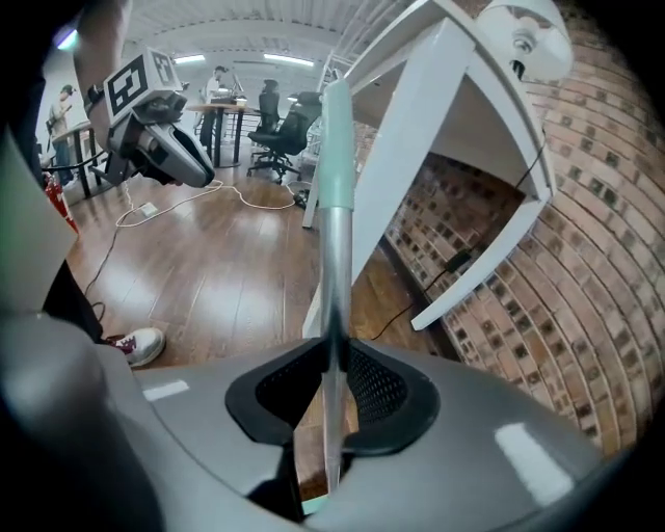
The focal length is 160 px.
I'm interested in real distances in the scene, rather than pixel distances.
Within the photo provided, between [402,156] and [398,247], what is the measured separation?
87.4 cm

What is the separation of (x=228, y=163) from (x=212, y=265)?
6.472 ft

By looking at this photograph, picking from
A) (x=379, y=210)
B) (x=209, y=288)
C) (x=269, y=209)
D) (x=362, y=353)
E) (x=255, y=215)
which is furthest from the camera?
(x=269, y=209)

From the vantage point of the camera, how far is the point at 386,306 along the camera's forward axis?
720 mm

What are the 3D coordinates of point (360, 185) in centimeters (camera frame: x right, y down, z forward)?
(3.5, -10.7, 20.3)

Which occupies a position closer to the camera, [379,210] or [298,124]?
[379,210]

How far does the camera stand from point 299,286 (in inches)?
26.06

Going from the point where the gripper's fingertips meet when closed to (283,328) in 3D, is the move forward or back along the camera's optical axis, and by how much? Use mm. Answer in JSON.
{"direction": "forward", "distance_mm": 397}

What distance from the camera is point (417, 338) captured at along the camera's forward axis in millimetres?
625

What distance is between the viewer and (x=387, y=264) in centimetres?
99.0

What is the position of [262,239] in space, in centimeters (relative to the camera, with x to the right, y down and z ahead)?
(-39.8, -12.8, 81.2)

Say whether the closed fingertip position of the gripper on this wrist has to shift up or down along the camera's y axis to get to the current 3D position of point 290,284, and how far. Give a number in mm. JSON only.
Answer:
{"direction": "down", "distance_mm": 39}

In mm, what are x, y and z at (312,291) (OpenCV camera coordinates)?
(-97, 124, 664)

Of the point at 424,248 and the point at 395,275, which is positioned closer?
the point at 424,248

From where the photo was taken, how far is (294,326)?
1.717 feet

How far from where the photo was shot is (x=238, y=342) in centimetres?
42.1

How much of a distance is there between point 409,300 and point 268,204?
119.5cm

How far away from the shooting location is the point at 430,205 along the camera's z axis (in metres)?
0.732

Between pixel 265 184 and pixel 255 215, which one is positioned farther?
pixel 265 184

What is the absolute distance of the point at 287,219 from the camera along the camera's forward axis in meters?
1.036

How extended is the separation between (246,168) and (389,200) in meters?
2.277

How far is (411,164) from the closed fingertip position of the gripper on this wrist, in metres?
0.204

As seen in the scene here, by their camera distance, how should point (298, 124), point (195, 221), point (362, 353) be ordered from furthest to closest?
point (298, 124), point (195, 221), point (362, 353)

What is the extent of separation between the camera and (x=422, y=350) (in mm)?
579

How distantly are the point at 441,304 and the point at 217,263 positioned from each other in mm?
963

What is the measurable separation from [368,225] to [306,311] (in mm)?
469

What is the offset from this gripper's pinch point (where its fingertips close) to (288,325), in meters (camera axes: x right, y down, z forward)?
(-0.156, 0.170, 0.412)
